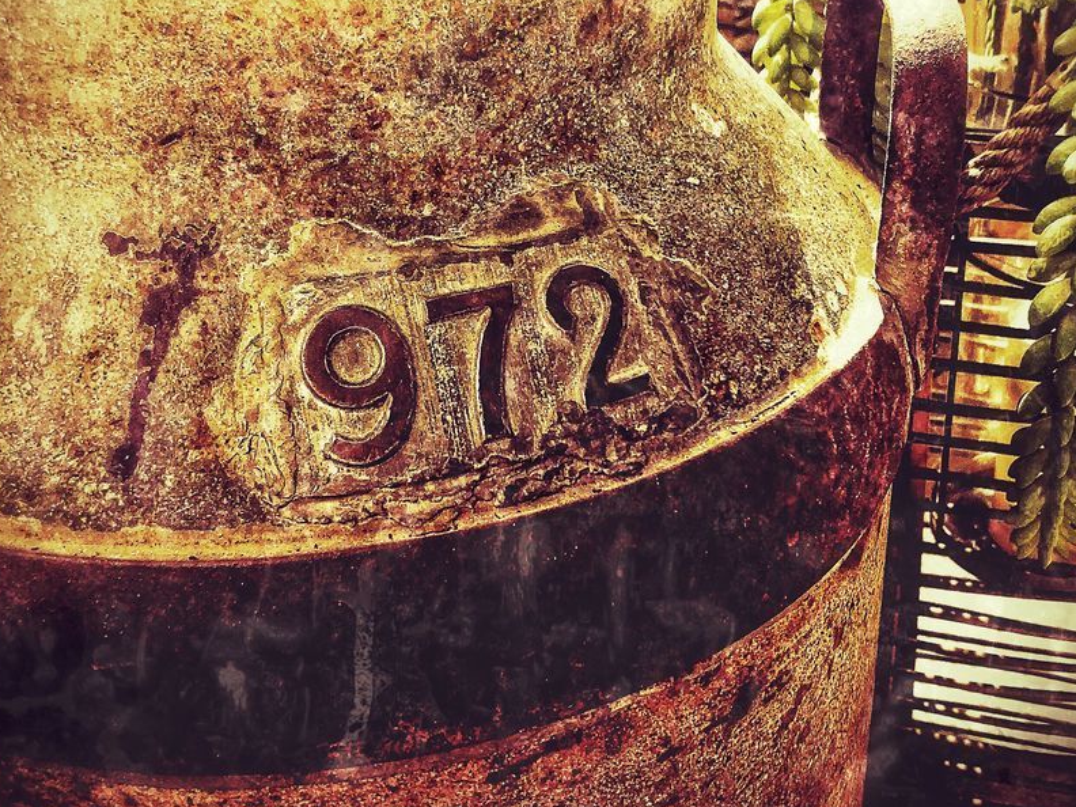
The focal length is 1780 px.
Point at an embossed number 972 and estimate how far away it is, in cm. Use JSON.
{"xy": [492, 359], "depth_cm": 40.1}
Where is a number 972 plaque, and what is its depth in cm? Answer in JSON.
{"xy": [461, 363], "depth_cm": 39.8}
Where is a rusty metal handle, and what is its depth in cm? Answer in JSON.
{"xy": [912, 112], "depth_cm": 45.0}
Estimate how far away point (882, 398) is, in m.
0.46
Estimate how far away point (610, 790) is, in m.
0.42
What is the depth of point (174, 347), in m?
0.39
